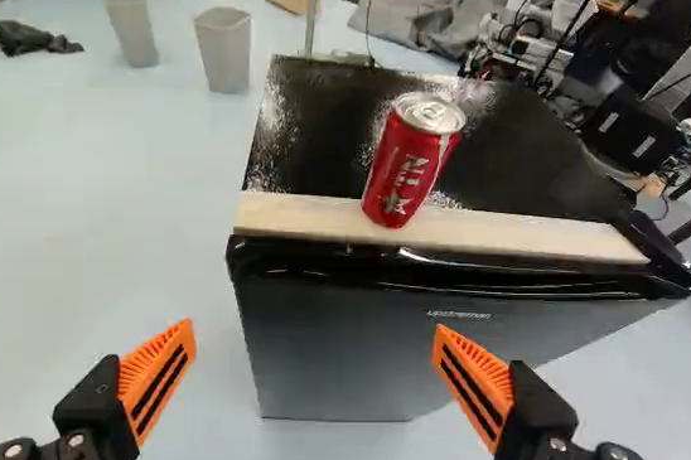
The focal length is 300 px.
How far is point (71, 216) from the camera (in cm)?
123.3
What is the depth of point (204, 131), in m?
1.681
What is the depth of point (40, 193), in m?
1.287
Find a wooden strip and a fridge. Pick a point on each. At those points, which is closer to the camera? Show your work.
Wooden strip: at (531, 237), depth: about 30.9 cm
Fridge: at (337, 371), depth: about 50.1 cm
Comparison: 30.9 < 50.1
Closer: wooden strip
